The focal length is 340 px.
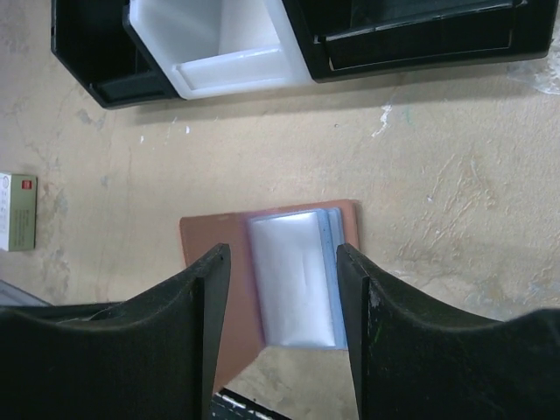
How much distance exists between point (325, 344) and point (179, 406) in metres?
0.17

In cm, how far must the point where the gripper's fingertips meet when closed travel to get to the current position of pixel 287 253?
8.9

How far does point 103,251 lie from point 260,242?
261mm

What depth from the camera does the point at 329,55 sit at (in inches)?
7.68

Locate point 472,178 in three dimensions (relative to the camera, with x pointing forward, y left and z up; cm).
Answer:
(19.3, -10.6, 2.0)

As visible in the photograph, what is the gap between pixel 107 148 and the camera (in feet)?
1.30

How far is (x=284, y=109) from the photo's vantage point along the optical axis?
0.858 feet

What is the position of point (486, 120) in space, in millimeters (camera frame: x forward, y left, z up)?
(189, -111, 52)

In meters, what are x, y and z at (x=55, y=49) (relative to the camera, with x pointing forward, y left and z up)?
(0.294, 0.200, 0.143)

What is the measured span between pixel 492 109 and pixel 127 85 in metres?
0.28

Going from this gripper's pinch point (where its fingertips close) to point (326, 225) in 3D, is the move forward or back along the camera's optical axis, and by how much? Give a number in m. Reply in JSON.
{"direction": "forward", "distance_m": 0.081}

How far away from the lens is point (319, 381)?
251 millimetres

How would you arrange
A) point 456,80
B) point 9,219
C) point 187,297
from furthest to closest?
point 9,219, point 456,80, point 187,297

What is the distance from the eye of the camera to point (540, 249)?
0.580 ft

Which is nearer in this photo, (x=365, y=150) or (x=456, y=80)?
(x=456, y=80)

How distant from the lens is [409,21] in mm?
165

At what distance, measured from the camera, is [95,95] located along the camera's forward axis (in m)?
0.33

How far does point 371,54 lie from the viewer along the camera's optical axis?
7.29 inches

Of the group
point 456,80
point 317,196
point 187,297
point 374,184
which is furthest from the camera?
point 317,196

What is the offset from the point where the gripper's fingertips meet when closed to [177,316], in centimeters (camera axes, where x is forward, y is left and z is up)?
(-7.2, 2.3, -0.7)

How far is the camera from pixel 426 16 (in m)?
0.16

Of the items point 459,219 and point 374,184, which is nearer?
point 459,219

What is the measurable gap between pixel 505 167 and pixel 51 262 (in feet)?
1.82

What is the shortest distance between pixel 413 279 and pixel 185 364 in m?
0.17

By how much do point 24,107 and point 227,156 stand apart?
0.43 meters

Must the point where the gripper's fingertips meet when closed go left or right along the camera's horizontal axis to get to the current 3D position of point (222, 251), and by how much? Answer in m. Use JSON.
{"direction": "left", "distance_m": 0.023}
